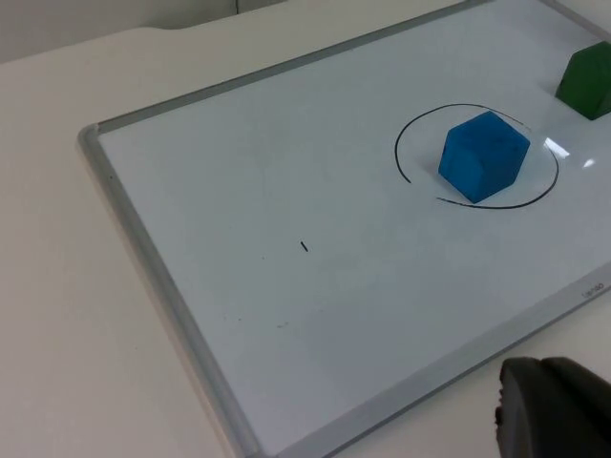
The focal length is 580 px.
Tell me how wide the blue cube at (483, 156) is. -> Just about 7 cm.
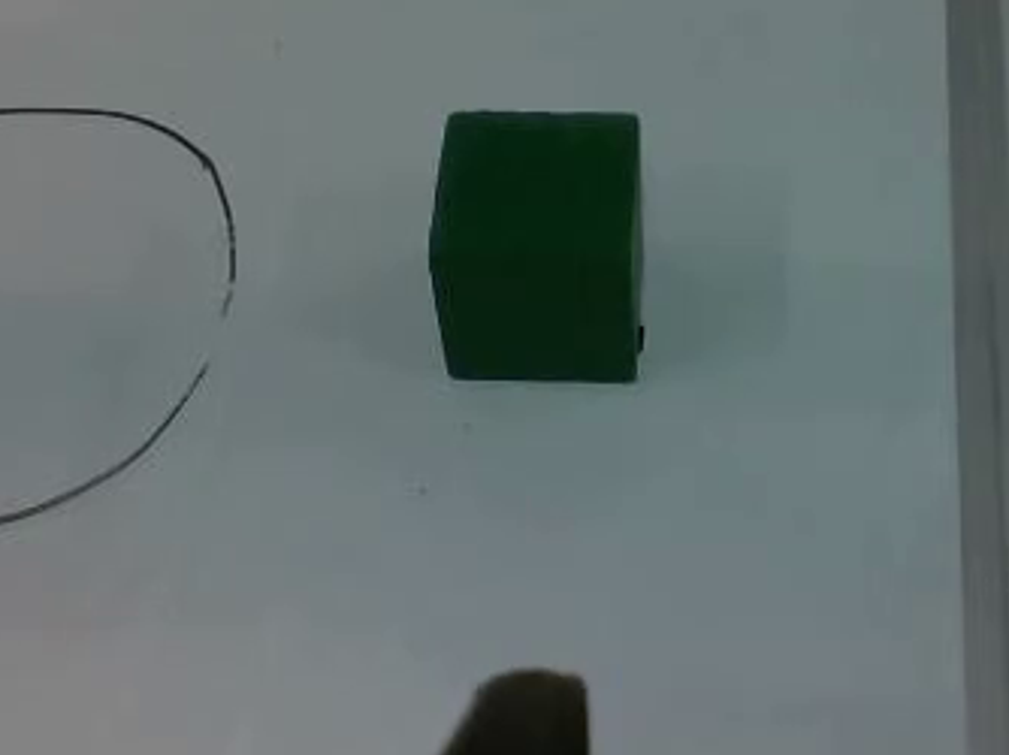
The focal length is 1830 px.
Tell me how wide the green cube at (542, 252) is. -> Just about 5 cm.
